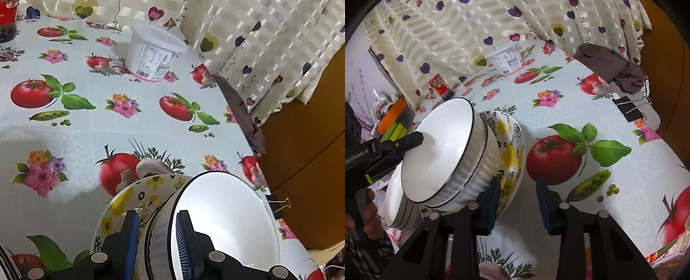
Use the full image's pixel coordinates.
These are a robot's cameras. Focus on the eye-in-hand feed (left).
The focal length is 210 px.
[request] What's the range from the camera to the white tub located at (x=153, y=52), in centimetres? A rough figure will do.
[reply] 36 centimetres
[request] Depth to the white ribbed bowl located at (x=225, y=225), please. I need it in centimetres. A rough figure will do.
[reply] 15 centimetres
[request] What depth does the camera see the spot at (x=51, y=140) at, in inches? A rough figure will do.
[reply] 9 inches
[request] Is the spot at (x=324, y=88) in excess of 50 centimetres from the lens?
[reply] Yes
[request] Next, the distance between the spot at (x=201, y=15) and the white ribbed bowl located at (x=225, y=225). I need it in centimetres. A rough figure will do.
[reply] 57 centimetres
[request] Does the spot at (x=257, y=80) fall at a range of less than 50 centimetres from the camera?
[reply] No
